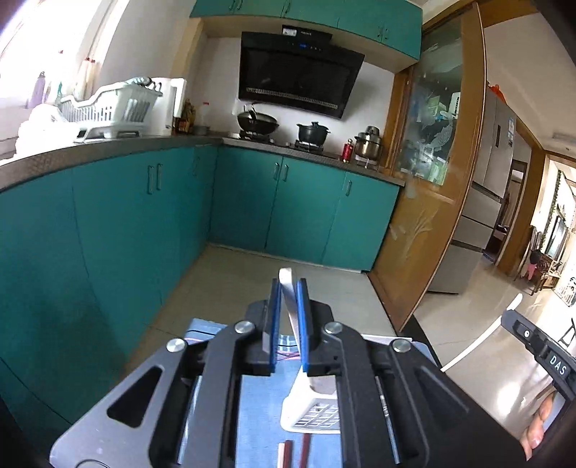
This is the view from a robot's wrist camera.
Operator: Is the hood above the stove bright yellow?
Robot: No, the hood above the stove is black.
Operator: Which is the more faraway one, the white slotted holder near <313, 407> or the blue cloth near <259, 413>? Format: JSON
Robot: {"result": "blue cloth"}
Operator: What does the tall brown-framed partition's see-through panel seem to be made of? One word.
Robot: Glass
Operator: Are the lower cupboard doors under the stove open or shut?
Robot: Shut
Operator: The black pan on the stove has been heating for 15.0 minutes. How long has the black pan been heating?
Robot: The black pan has been heating for 15.0 minutes.
